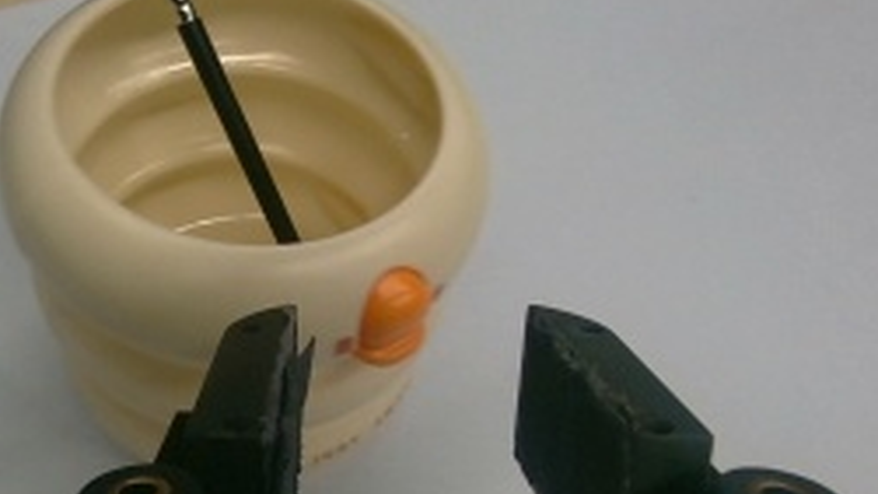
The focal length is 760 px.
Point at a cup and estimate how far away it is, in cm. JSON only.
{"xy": [159, 261], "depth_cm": 13.3}
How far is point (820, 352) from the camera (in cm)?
26.9
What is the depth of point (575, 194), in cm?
28.9
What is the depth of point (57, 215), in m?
0.137
